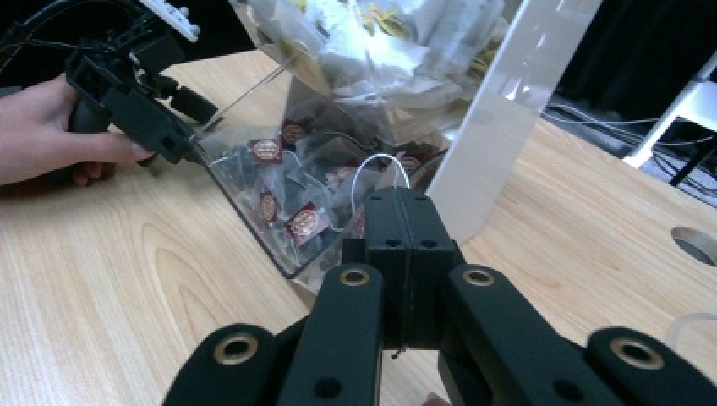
1. Estimate the distance between the camera and the spot at pixel (580, 235). Spell it out.
Thirteen inches
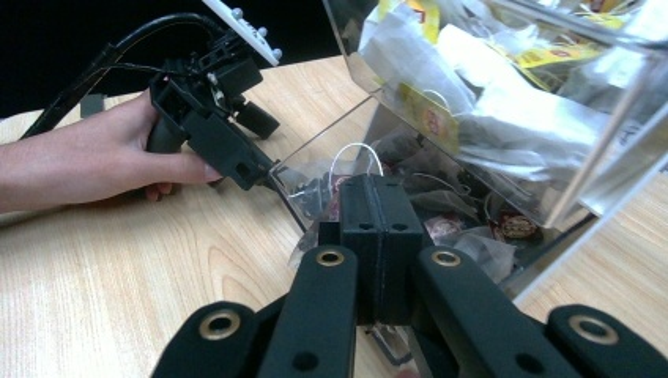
2. Estimate the distance between the camera and the spot at pixel (216, 248). Spell it out.
Ten inches
